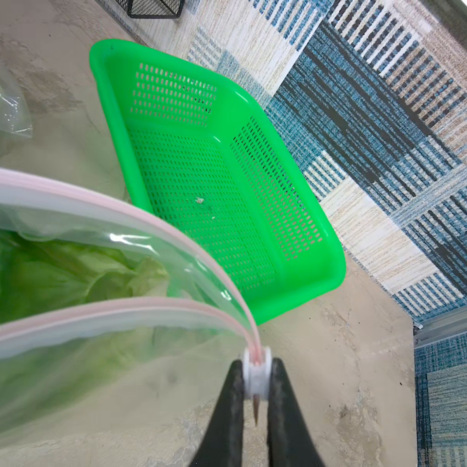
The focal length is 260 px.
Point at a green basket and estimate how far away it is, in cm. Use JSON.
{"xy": [211, 172], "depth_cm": 45.9}
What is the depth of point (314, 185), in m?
0.571
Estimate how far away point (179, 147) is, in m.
0.447
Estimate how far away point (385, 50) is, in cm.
41.9
